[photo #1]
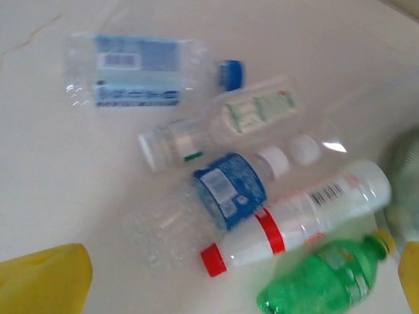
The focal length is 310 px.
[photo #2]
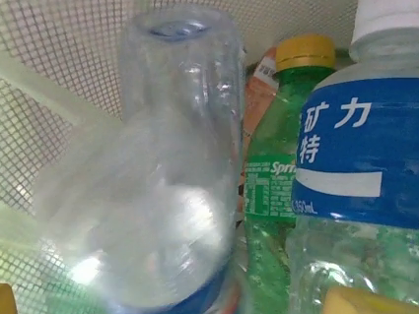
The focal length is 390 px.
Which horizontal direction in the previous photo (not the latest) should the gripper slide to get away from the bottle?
Left.
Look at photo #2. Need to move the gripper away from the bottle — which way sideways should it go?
Left.
